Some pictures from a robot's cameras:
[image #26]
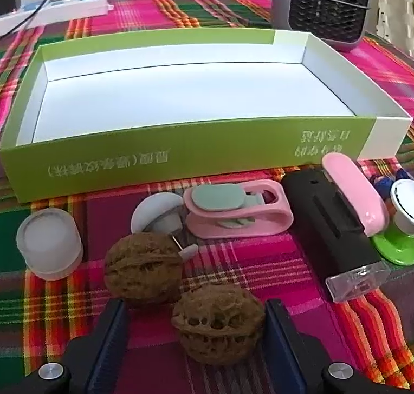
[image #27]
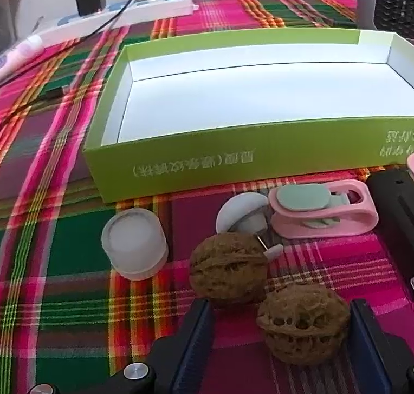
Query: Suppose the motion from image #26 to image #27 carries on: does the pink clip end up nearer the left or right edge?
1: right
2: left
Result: 1
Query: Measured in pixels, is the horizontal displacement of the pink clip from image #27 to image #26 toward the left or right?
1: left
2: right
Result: 1
